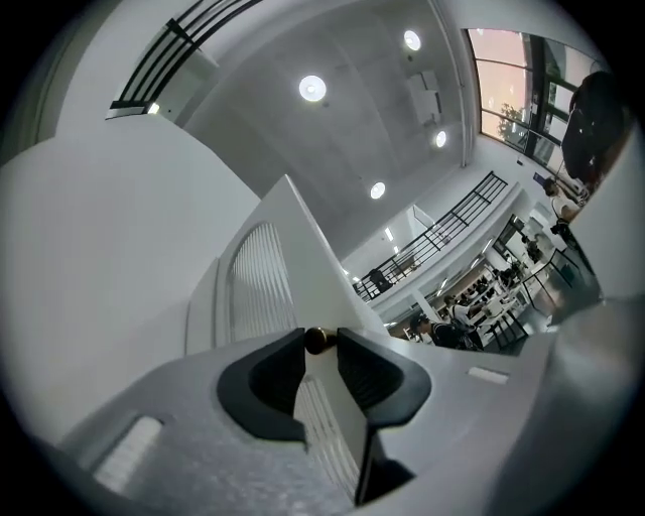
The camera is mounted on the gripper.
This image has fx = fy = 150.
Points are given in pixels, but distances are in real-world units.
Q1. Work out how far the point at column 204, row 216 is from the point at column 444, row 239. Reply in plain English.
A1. About 5.66 m, straight-line.

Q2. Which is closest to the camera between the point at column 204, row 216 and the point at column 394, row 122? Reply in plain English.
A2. The point at column 204, row 216 is closer.

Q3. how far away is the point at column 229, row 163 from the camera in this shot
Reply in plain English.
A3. Depth: 3.45 m.

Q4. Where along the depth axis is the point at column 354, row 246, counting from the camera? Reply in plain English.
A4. Somewhere near 5.98 m.

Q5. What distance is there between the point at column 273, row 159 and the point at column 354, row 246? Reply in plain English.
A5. About 4.17 m.

